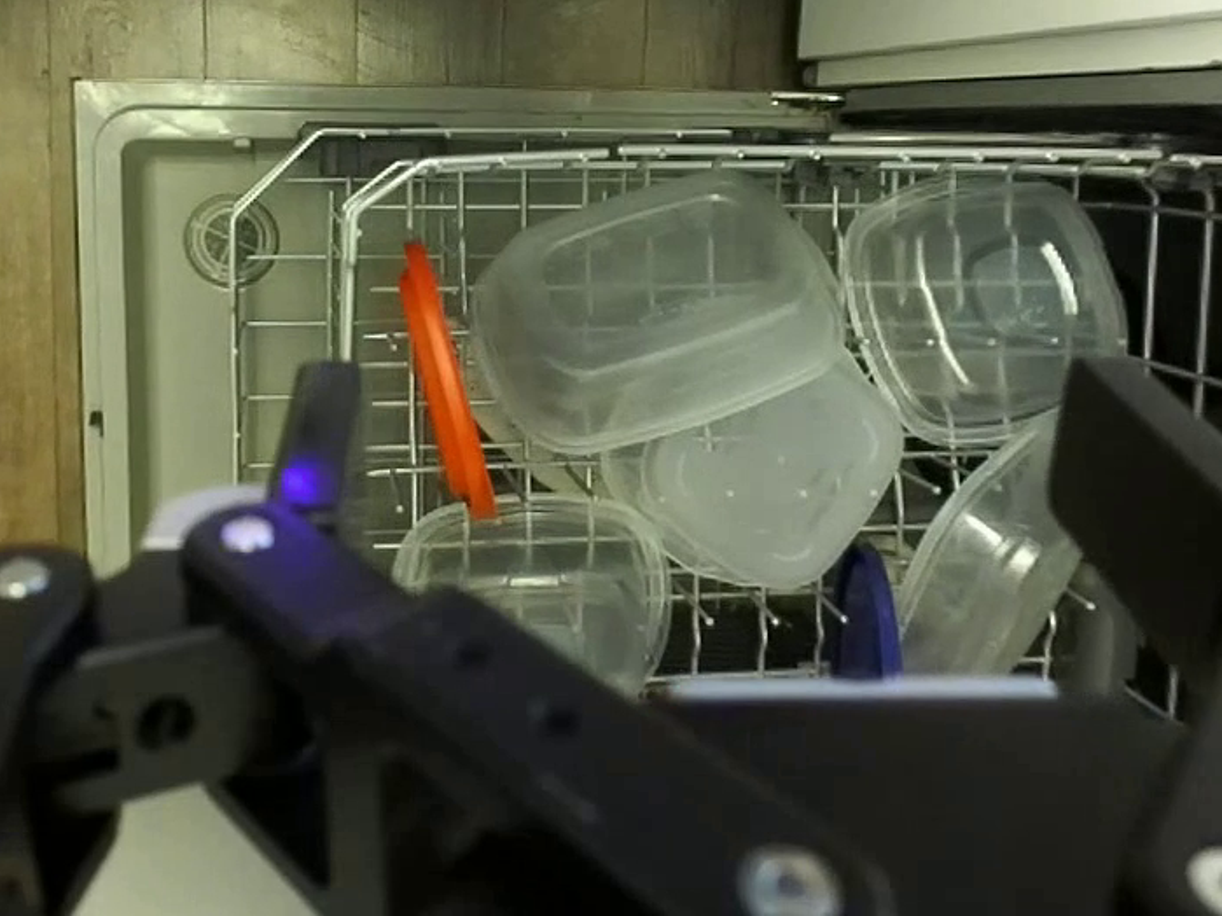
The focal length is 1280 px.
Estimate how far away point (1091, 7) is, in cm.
79.0
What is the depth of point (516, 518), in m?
0.80
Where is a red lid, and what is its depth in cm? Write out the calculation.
Position in the image: (443, 380)
Edges: (405, 249), (478, 519)
Size in the image = √((478 - 405)² + (519 - 249)²) = 280 px
Real size ≈ 14.6 cm
Depth = focal length × real size / size in the image = 1280 × 14.6 / 280 = 66.7 cm
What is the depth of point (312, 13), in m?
1.30
